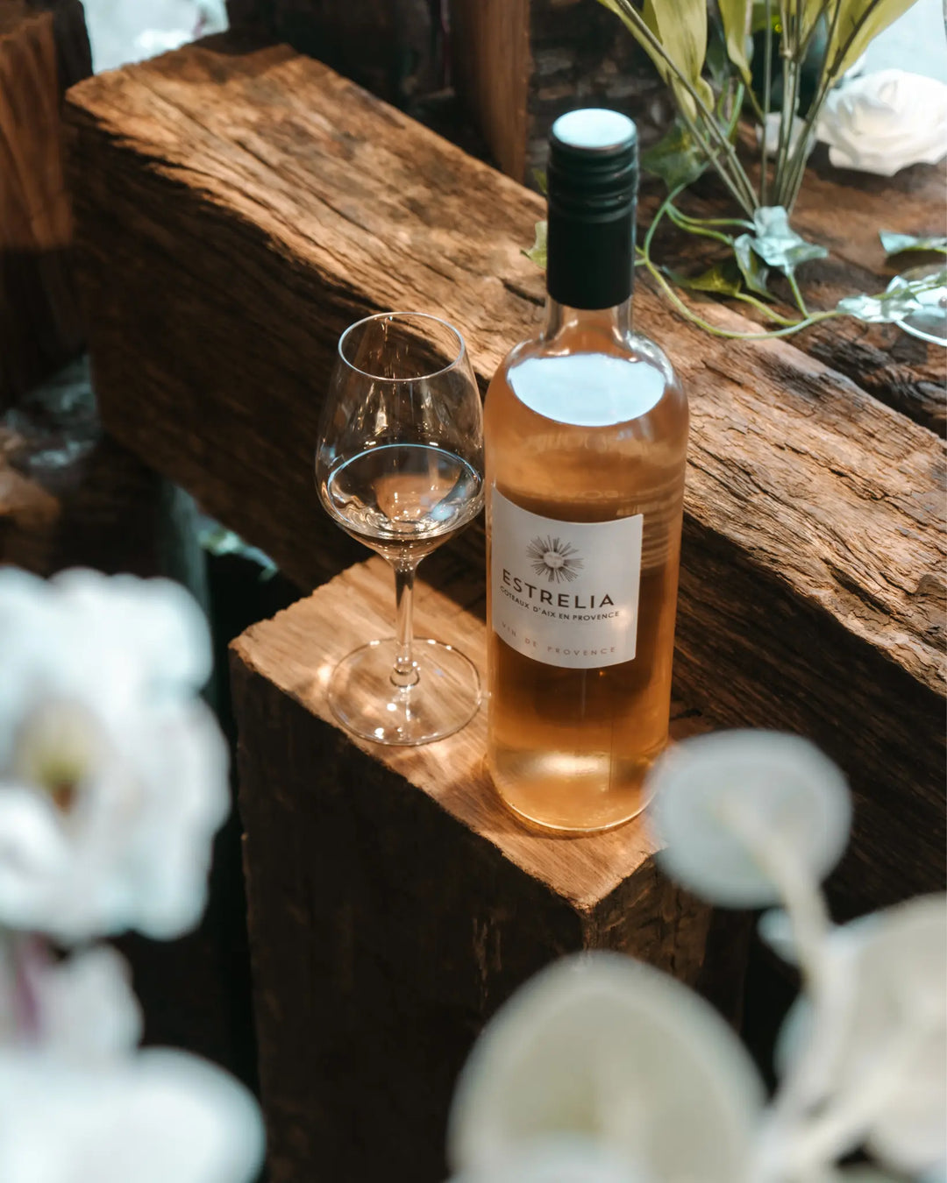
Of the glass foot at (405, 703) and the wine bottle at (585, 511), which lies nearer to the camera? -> the wine bottle
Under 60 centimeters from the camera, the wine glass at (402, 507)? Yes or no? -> no
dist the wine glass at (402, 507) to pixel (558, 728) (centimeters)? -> roughly 13.2 centimeters
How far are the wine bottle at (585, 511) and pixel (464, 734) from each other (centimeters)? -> roughly 20.4 centimeters
